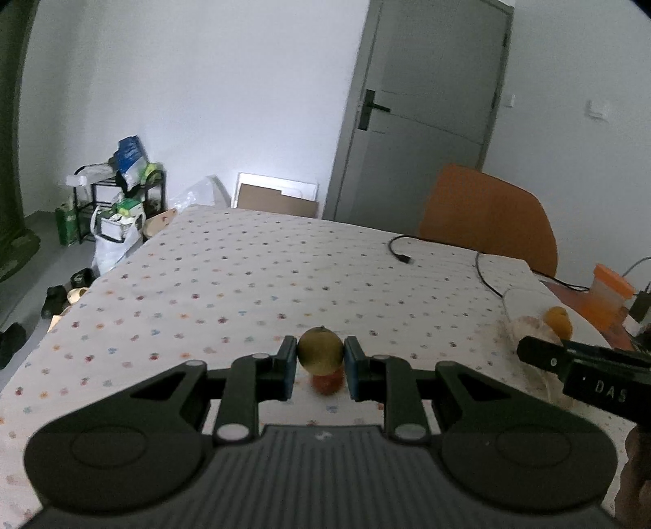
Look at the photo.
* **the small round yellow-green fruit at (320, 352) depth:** 14.1 centimeters
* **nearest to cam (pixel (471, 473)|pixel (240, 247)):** Pixel (471, 473)
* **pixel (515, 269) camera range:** 52.8 centimeters
